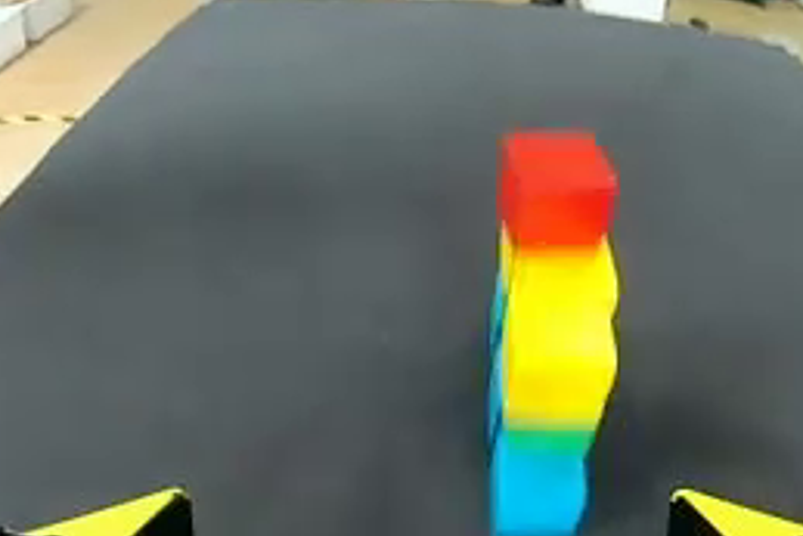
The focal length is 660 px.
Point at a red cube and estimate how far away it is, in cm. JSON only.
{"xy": [562, 184], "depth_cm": 19.8}
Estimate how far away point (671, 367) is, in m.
0.296
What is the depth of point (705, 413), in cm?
27.5
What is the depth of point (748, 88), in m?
0.558
